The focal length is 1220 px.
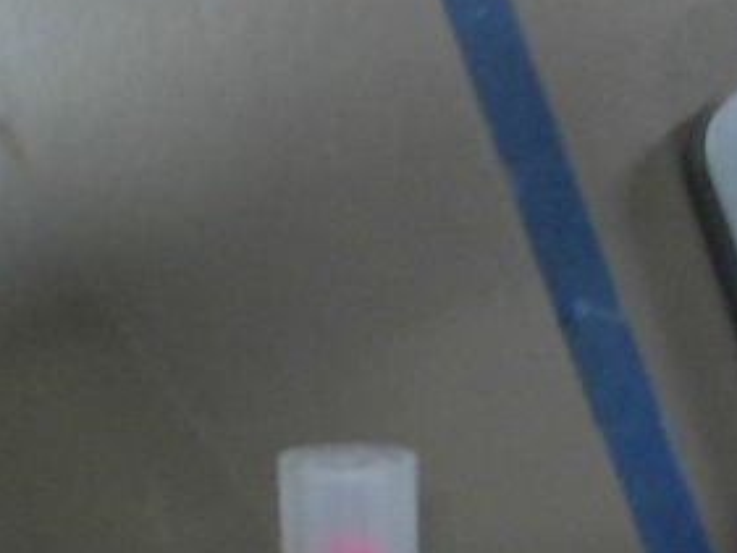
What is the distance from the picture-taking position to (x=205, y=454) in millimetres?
180

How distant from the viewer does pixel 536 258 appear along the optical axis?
187mm

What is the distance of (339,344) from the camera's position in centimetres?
18.3

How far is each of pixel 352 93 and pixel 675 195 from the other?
0.168ft

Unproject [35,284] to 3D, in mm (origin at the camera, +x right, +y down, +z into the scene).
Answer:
(-49, 1, 177)

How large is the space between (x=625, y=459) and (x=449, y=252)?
0.136 ft

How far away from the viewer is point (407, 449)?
0.603 ft

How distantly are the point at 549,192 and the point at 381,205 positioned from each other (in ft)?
0.083

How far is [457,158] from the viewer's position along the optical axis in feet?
0.609

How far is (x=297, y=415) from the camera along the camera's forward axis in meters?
0.182

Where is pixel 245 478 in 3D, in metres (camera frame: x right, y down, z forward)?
(-0.018, 0.030, 0.180)

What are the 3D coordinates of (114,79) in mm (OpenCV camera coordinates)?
(-38, -29, 180)

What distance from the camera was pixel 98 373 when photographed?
0.178 meters

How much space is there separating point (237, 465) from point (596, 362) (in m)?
0.056

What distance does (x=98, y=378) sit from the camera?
178 millimetres

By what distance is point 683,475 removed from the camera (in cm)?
18.9

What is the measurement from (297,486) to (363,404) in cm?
4.7

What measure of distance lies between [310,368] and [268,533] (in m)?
0.026
